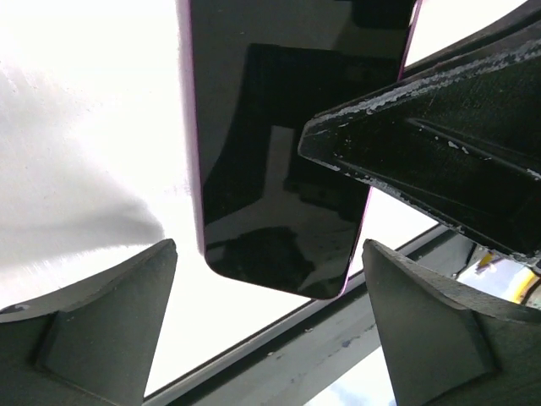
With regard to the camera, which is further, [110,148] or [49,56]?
[110,148]

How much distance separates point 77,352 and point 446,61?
120 mm

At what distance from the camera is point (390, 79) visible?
0.346 feet

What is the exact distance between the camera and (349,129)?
0.11 m

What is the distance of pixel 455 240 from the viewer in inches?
15.06

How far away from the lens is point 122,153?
12.2cm

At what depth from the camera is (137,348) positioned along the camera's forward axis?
10.3 centimetres

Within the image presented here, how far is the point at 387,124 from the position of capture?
0.10m

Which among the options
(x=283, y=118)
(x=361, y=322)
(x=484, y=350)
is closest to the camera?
(x=484, y=350)

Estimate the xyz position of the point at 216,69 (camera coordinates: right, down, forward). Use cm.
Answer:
(-1.9, -4.8, 11.5)

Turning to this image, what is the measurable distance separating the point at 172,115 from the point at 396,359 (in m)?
0.12

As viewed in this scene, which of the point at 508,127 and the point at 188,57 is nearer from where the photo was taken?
the point at 508,127

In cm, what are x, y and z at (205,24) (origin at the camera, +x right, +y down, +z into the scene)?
(-2.2, -6.0, 10.8)

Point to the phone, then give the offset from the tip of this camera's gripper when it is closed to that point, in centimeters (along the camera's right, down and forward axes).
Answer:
(279, 169), offset (0.4, -3.2, -2.3)

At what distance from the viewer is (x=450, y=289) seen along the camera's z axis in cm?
8.8

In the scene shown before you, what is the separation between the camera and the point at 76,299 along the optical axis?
82 millimetres

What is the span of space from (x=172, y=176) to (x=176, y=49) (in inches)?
1.92

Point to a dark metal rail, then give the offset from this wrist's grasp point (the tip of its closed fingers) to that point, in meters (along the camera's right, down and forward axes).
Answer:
(338, 355), offset (0.069, 0.134, 0.190)
